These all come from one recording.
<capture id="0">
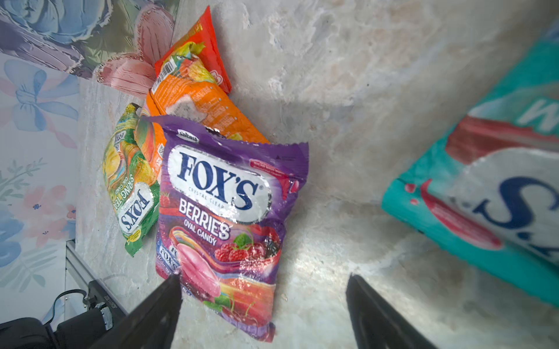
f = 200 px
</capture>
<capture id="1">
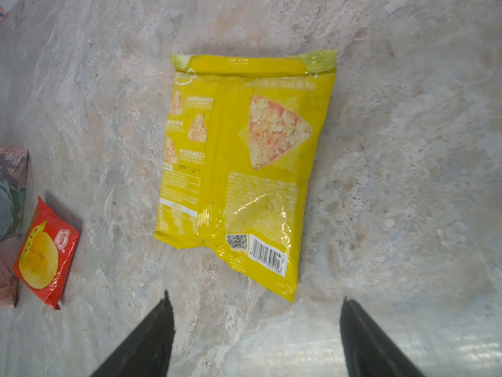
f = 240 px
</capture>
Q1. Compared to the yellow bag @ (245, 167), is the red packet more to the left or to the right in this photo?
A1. Left

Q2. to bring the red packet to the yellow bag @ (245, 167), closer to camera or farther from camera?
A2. Closer

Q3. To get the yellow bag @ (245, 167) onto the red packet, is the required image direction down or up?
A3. Down

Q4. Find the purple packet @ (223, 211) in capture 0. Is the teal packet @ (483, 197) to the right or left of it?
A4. Right

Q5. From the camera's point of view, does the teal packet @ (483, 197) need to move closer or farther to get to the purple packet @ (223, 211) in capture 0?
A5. Farther

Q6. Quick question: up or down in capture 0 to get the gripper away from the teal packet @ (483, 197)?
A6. Down

